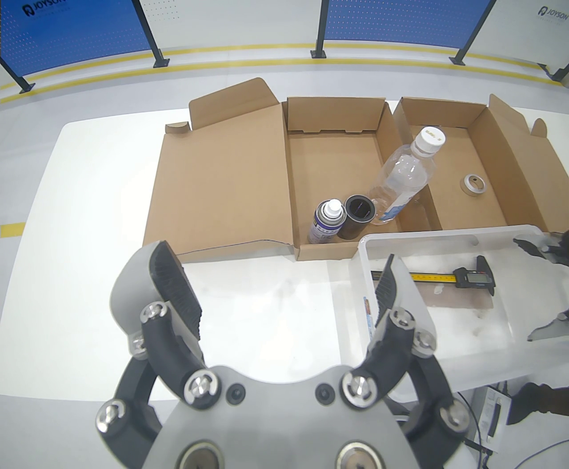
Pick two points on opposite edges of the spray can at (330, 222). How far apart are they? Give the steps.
Physical span ~ 4.0 cm
Edges: (314, 218), (341, 226)
Apparent span = sqrt((341 - 314)**2 + (226 - 218)**2) = 28 px
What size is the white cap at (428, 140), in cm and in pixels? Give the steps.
Physical span ~ 3.4 cm
Edges: (420, 151), (439, 129)
Apparent span = sqrt((439 - 420)**2 + (151 - 129)**2) = 29 px
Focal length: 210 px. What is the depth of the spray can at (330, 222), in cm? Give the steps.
Depth = focal length * physical span / apparent span = 210 * 4.0 / 28 = 30.0 cm
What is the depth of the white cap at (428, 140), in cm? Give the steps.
Depth = focal length * physical span / apparent span = 210 * 3.4 / 29 = 24.6 cm
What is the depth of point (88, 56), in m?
1.780
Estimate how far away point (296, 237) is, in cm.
36.0
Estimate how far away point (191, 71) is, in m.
1.869
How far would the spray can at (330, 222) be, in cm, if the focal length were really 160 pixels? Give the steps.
Depth = focal length * physical span / apparent span = 160 * 4.0 / 28 = 22.9 cm
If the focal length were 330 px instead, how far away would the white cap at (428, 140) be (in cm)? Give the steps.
Depth = focal length * physical span / apparent span = 330 * 3.4 / 29 = 38.7 cm
